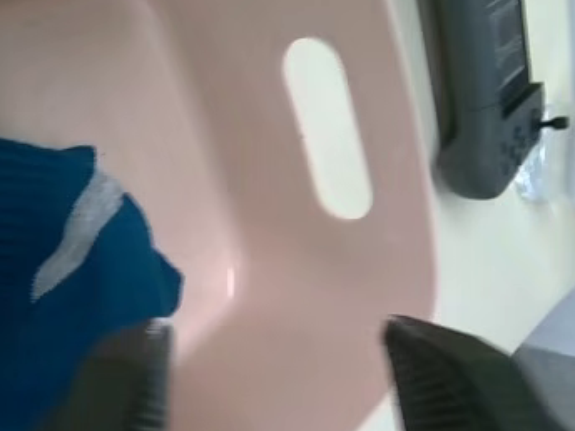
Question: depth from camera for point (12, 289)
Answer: About 15.7 cm.

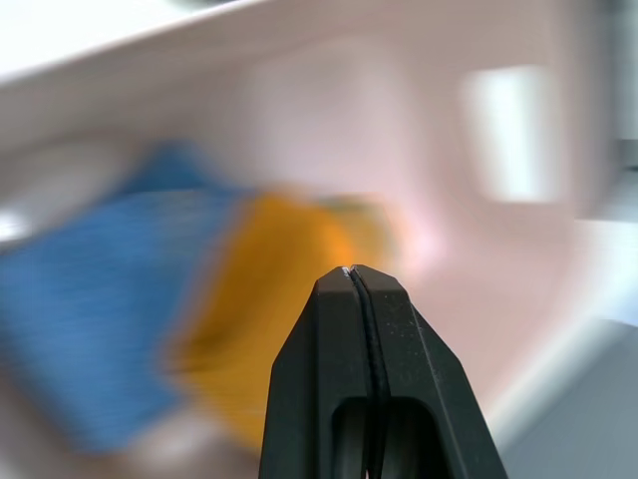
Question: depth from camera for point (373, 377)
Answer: About 6.2 cm.

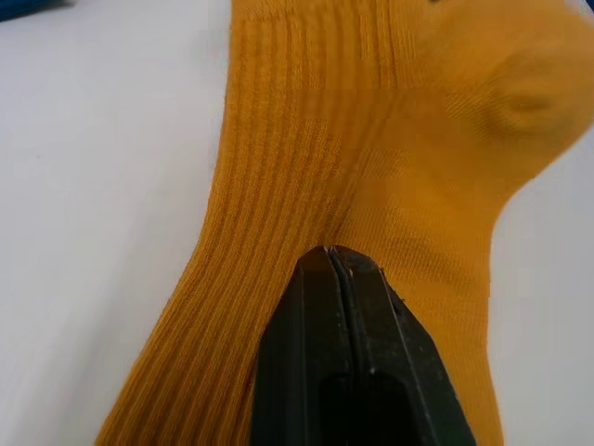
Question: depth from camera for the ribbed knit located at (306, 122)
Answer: About 10.4 cm.

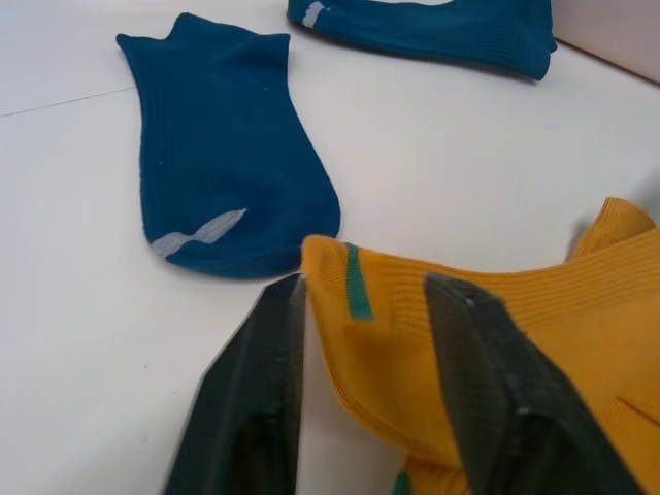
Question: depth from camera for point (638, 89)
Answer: About 30.1 cm.

